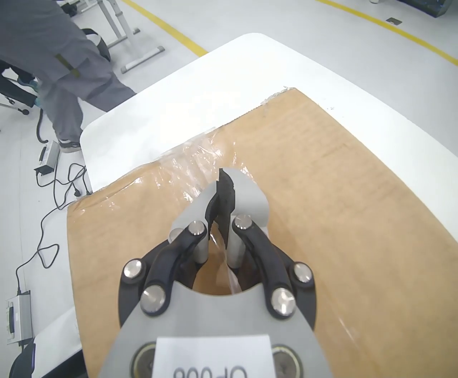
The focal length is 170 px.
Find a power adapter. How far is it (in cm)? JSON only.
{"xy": [50, 153], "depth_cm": 125.2}
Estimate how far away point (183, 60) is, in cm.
151.5
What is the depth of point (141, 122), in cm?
41.3
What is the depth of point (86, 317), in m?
0.11
